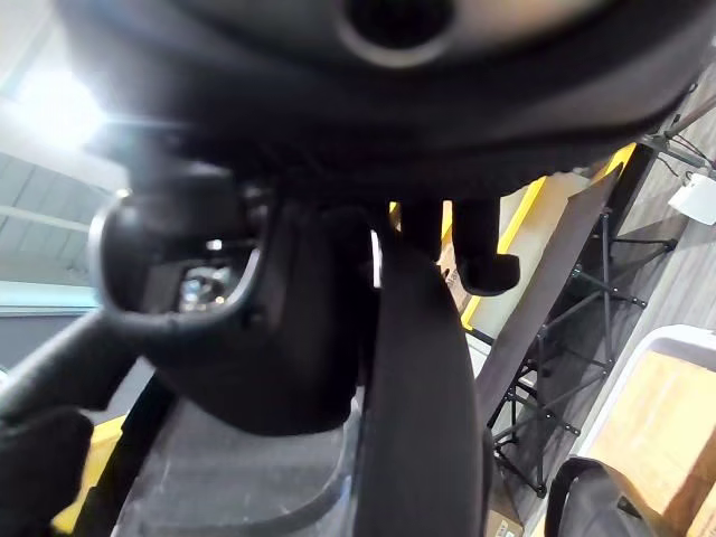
Q: How far is the point at <209, 480> from where the picture was taken?
A: 88mm
Q: Camera-to-point at <403, 270> range?
A: 76mm
Q: Note to self: check how much farther the point at <328, 256> is from the camera than the point at <629, 41>.
A: 24mm
Q: whats closer to the camera the point at <396, 418> or the point at <200, 422>
A: the point at <396, 418>
Q: What's the camera depth reading for the point at <257, 516>?
A: 76mm
Q: Compute the norm of the vector from the point at <396, 418> to the point at <403, 270>.
A: 32mm
